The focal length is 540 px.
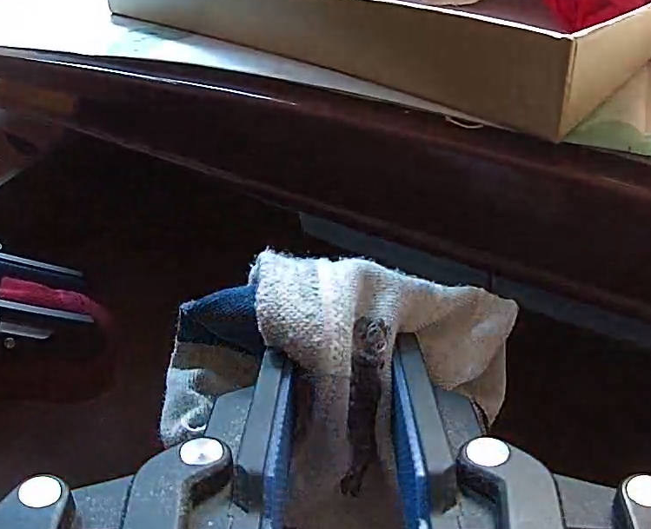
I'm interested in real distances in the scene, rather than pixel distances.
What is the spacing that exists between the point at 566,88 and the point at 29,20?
0.389m

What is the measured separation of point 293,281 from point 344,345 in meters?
0.017

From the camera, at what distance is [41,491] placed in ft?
0.224

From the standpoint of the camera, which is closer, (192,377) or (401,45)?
(192,377)

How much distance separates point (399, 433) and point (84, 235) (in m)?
0.314

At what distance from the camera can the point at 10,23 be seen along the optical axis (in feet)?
1.130

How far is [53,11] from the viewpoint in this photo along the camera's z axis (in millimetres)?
342

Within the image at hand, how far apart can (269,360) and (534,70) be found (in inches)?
4.41

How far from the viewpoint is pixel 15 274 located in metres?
0.197

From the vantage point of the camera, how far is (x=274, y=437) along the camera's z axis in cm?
8.4

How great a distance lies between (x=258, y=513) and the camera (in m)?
0.071

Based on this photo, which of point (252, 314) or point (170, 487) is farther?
point (252, 314)

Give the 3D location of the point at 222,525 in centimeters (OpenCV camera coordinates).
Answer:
(-1.5, 3.8, 6.9)

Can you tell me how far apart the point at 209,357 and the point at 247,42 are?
0.162 metres

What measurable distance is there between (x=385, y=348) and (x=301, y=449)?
28 mm

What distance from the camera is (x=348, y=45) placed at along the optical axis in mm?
190

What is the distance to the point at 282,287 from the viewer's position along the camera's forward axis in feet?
0.350

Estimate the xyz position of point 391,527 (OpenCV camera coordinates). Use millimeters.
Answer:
(14, 58, 107)

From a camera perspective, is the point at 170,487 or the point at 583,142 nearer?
the point at 170,487

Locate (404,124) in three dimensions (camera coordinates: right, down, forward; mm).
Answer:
(26, -46, 170)

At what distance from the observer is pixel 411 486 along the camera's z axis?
7.9 cm

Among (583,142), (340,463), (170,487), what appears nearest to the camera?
(170,487)

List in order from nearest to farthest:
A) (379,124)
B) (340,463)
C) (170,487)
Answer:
(170,487)
(340,463)
(379,124)
